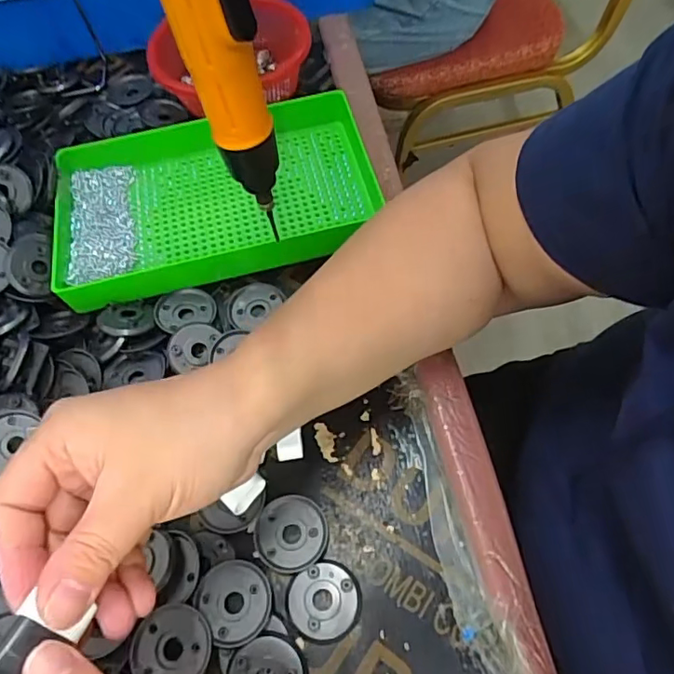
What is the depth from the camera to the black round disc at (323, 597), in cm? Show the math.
Edge pixels: (323, 560), (323, 644)
Actual span parallel to the image plane ≈ 4.8 cm
Span in pixels = 644 - 560 = 84 px
Focal length ≈ 560 px
Depth = focal length · actual span / span in pixels = 560 · 4.8 / 84 = 32.0 cm
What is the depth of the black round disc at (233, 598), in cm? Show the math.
Edge pixels: (233, 560), (233, 648)
Actual span parallel to the image plane ≈ 5.0 cm
Span in pixels = 648 - 560 = 88 px
Depth = focal length · actual span / span in pixels = 560 · 5.0 / 88 = 31.8 cm
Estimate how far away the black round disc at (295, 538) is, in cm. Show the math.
Edge pixels: (292, 494), (291, 574)
Actual span parallel to the image plane ≈ 4.8 cm
Span in pixels = √((292 - 291)² + (574 - 494)²) = 80 px
Depth = focal length · actual span / span in pixels = 560 · 4.8 / 80 = 33.6 cm
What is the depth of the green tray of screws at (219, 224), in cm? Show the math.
Edge pixels: (52, 235), (371, 162)
Actual span parallel to the image plane ≈ 26.0 cm
Span in pixels = √((371 - 52)² + (235 - 162)²) = 327 px
Depth = focal length · actual span / span in pixels = 560 · 26.0 / 327 = 44.5 cm
